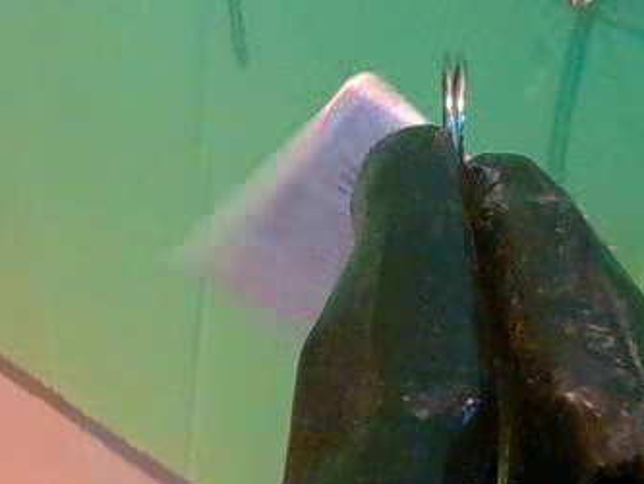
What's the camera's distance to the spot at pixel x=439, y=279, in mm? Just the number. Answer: 66
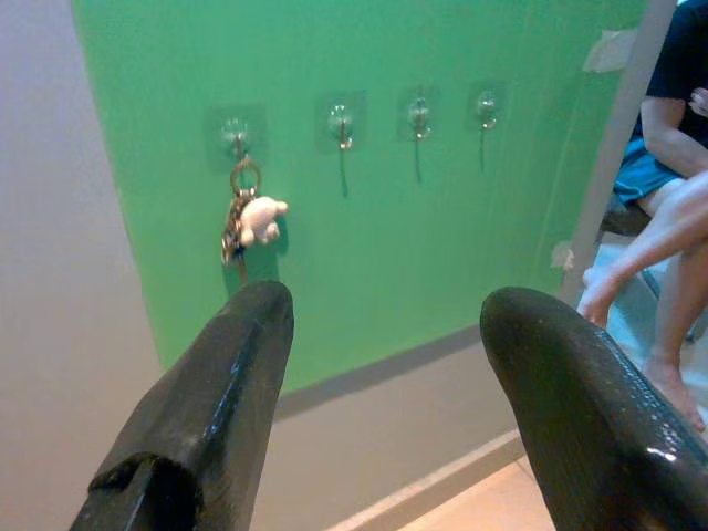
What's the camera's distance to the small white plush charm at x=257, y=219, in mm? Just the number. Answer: 368
